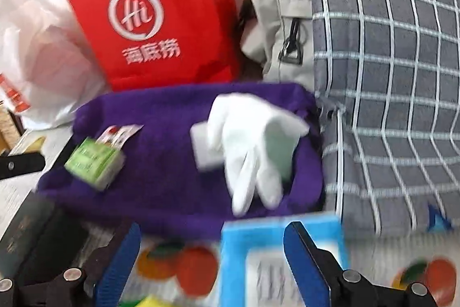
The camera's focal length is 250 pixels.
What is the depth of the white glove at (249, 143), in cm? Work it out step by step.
Real size ≈ 9.3 cm
Opposite edges: (230, 194), (266, 102)
Apparent size = √((266 - 230)² + (194 - 102)²) = 99 px
Distance = focal length · real size / apparent size = 250 · 9.3 / 99 = 23.5 cm
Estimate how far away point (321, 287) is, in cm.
6.9
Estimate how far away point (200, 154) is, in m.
0.268
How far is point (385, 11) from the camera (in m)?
0.188
